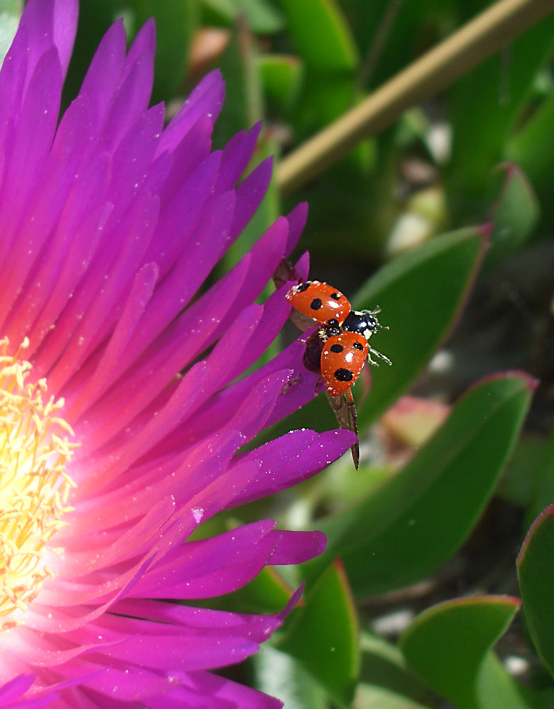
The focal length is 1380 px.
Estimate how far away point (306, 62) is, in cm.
12.8
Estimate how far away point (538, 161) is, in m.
0.124
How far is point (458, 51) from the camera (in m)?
0.115
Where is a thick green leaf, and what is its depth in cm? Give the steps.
Pixel: (430, 494)
Endpoints: (351, 583), (530, 381)
Size in the image = √((530 - 351)² + (583 - 381)²) = 270 px
Real size ≈ 1.9 cm
Distance from the camera = focal length · real size / size in the image = 1380 · 1.9 / 270 = 9.7 cm
